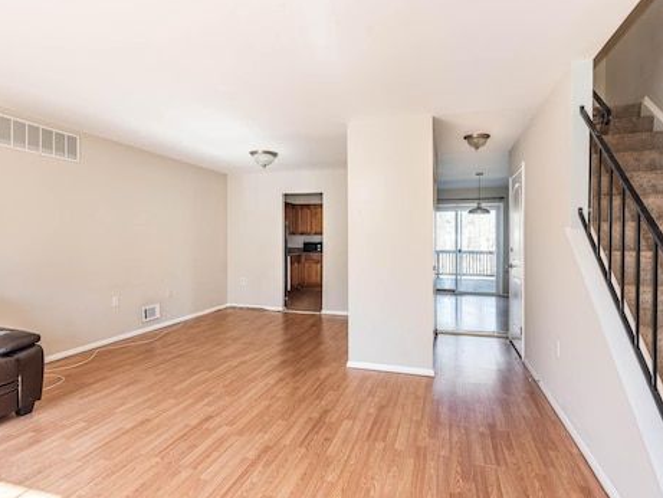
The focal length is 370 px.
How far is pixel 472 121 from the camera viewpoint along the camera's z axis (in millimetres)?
3803

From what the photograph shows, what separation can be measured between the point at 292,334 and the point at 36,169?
3454 mm

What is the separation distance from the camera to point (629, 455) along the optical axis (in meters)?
1.69

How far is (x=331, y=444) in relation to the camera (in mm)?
2342

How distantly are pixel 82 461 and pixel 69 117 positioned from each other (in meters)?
3.16

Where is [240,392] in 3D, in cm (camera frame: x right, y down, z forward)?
(-78, 122, 310)

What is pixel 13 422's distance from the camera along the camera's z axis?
8.14 feet

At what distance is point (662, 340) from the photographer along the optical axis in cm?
198

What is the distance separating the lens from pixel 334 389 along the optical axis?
3.23 metres

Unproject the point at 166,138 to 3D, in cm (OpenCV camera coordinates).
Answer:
(-200, -132, 438)

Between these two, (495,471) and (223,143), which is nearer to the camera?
(495,471)

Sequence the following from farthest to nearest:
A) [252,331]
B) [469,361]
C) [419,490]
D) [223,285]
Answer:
1. [223,285]
2. [252,331]
3. [469,361]
4. [419,490]

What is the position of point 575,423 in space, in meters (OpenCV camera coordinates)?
(1.55, 1.11, 2.40)

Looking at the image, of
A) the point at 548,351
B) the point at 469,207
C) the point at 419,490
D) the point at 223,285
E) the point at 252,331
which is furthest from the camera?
the point at 469,207

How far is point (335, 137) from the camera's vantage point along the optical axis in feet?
14.4

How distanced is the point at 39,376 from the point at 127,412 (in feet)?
2.28

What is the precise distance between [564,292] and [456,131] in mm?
2236

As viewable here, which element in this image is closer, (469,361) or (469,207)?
(469,361)

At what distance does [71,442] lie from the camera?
2.26 meters

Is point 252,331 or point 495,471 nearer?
point 495,471

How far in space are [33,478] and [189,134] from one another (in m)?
3.42

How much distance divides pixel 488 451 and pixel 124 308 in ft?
14.3

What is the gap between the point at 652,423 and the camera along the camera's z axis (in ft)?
5.26
